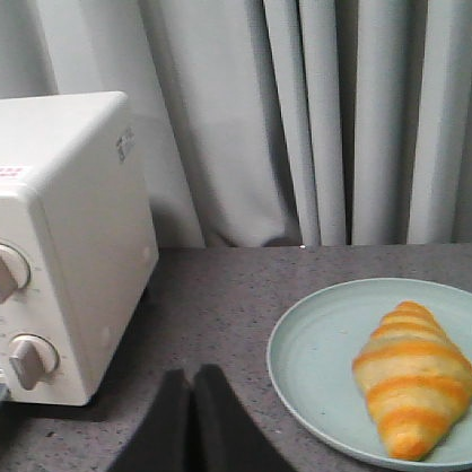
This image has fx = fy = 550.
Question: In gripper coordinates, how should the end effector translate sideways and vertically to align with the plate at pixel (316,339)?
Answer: Right 0.108 m; down 0.159 m

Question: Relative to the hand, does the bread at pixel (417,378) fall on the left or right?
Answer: Right

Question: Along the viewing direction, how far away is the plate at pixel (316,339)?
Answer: 0.472 m

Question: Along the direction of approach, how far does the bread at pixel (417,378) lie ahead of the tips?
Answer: 0.218 m

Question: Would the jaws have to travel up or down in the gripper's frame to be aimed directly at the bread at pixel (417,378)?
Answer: Down

